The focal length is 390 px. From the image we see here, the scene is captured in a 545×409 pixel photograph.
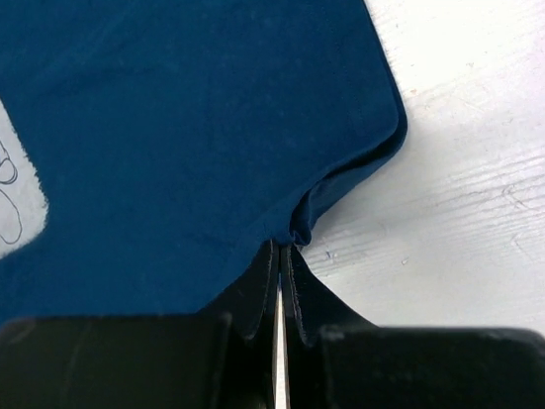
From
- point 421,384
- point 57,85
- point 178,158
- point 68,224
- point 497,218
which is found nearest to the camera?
point 421,384

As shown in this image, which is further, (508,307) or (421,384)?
(508,307)

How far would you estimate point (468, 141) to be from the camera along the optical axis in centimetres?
18.6

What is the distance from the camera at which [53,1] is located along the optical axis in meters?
0.257

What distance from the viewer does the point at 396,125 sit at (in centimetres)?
19.4

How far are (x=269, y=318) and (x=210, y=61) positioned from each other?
0.186 metres

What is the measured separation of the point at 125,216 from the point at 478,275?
0.225 meters

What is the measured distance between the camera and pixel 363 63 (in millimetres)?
195

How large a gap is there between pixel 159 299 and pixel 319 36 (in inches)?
8.04

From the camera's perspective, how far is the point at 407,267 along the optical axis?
211 mm

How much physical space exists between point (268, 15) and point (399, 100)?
0.083 meters

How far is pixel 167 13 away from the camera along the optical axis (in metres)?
0.229

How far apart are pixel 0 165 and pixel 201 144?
0.186m

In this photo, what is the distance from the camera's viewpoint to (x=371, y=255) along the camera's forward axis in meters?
0.217

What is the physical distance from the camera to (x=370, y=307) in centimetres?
22.4

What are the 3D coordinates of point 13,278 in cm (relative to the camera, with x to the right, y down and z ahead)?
(-22.1, 6.3, 33.5)

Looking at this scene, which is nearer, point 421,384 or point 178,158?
point 421,384

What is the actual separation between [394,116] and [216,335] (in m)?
0.182

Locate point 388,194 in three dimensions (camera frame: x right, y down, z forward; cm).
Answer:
(6.2, -0.5, 20.6)

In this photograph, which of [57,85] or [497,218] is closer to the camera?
[497,218]

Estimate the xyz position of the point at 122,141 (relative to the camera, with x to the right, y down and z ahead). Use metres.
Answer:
(-0.100, -0.042, 0.261)

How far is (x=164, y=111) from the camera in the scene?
0.244 metres

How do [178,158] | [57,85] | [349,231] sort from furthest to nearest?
[57,85] > [178,158] > [349,231]
